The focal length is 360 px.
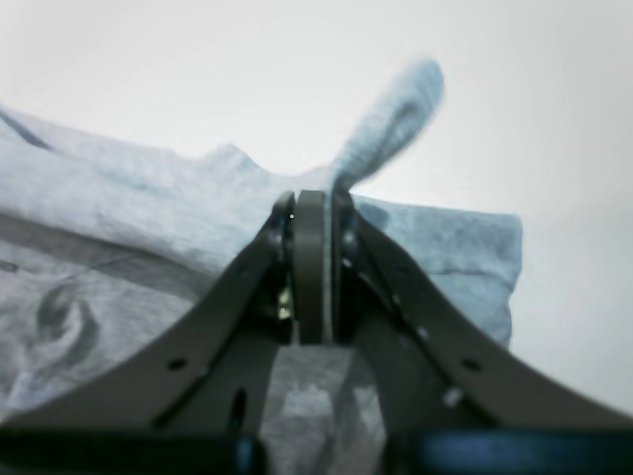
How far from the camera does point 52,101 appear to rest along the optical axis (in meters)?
0.244

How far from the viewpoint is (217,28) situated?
0.254 meters

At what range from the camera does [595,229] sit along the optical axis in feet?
0.722

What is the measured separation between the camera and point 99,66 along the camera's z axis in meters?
0.249

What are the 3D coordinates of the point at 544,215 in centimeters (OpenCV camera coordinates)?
(14.8, -1.4, 22.2)

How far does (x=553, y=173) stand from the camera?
0.228 metres

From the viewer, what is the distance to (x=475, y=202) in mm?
225

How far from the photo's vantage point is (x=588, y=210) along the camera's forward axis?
22.3 centimetres

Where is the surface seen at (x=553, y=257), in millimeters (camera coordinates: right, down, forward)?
(150, 13, 217)

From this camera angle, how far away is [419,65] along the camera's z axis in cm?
24.5

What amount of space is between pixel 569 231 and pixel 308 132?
7.10 inches

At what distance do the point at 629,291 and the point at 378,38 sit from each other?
23.6 centimetres

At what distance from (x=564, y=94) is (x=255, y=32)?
221mm

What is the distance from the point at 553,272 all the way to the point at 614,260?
0.043 metres

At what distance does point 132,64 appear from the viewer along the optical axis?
0.815 feet

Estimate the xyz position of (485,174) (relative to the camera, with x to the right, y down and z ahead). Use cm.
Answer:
(11.1, -4.1, 22.9)

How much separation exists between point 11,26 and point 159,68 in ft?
0.345

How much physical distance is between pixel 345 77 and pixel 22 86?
209 mm
